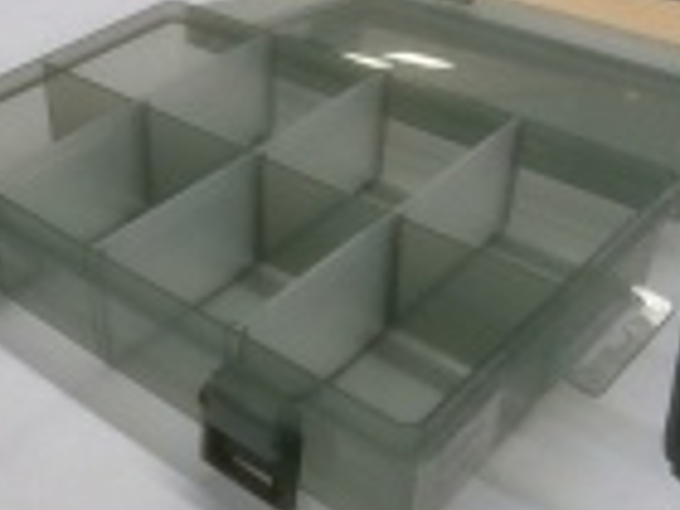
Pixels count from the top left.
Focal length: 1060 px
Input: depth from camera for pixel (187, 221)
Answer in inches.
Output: Around 11.4 in
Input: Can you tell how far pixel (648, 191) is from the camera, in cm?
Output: Around 31.2 cm
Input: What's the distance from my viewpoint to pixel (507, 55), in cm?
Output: Around 44.5 cm
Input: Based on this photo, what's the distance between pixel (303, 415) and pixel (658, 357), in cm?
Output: Around 11.9 cm
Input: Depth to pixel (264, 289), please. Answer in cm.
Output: Around 31.8 cm
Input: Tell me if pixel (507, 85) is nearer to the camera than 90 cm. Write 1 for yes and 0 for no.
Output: 1
